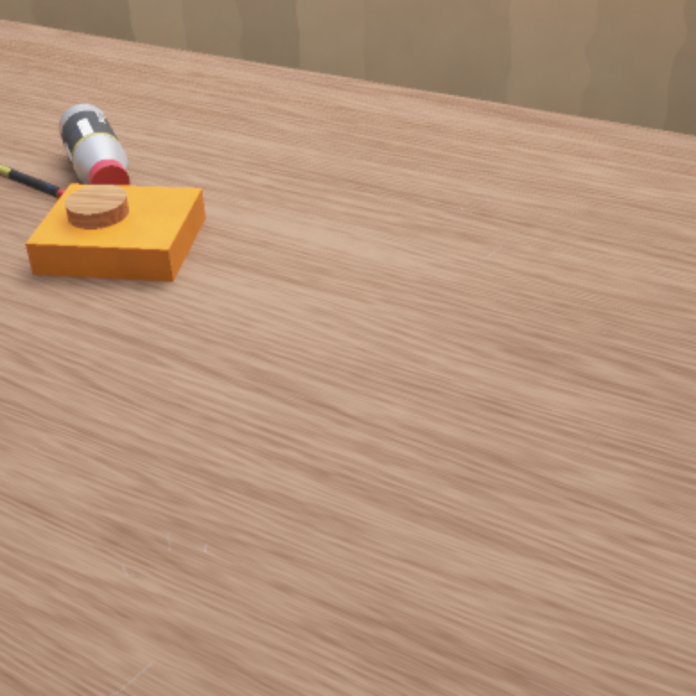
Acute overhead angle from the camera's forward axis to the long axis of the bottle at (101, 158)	21°
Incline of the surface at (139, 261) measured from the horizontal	90°
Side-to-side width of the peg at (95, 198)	0.04 m
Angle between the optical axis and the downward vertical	54°
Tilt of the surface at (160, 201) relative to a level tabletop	0°
